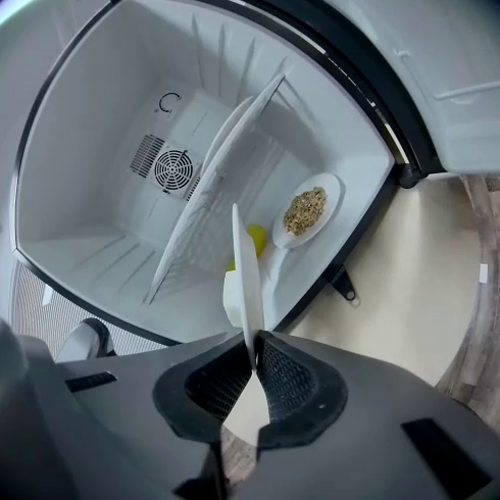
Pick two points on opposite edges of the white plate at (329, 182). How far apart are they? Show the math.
Actual size ≈ 15.0 cm
Edges: (276, 246), (336, 177)
Size in pixels = √((336 - 276)² + (246 - 177)²) = 91 px
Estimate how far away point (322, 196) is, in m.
0.216
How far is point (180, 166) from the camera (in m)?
0.269
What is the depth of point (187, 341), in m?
0.197
